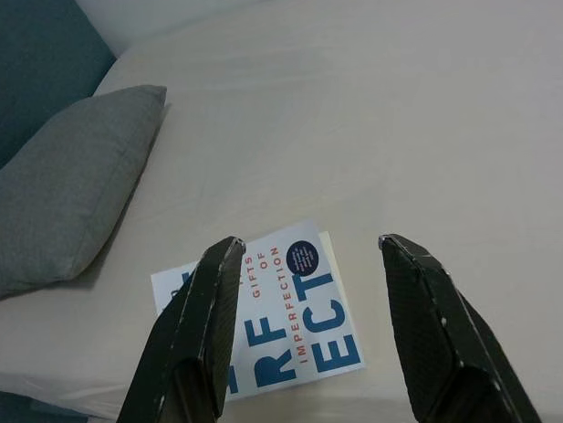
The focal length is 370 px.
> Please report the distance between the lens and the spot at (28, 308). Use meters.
0.528 m
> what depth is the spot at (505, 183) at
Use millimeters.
402 mm
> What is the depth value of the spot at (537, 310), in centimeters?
32.2 cm
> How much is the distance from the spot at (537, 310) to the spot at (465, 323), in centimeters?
32.2 cm
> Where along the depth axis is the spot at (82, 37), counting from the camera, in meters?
0.854 m
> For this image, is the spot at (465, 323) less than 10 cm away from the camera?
Yes
